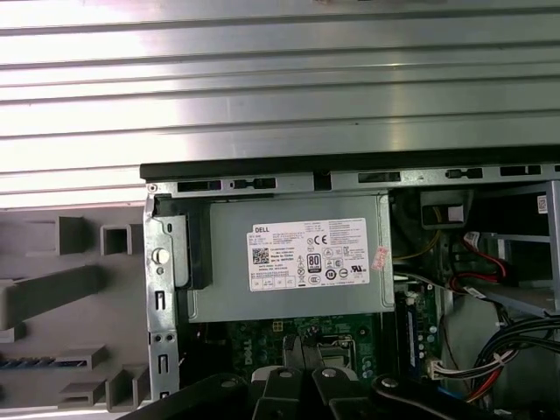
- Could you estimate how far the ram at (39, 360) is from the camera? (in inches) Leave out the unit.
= 14.0
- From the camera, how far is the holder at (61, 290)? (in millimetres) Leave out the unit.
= 305
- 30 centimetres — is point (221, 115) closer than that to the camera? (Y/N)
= N
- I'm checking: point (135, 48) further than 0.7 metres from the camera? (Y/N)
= N
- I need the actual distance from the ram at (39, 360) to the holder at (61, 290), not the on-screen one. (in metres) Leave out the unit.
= 0.114
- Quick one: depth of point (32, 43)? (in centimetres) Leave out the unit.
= 38.2
